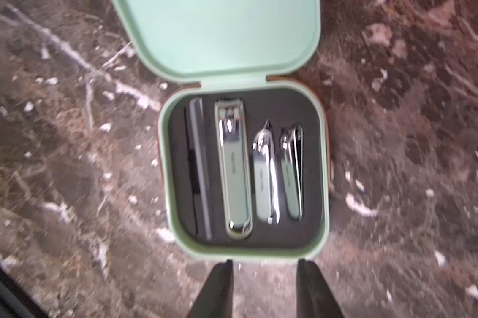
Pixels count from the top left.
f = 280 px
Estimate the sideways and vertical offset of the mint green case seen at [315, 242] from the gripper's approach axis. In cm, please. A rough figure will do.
3 cm to the right, then 6 cm down
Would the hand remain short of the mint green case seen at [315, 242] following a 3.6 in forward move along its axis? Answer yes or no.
no
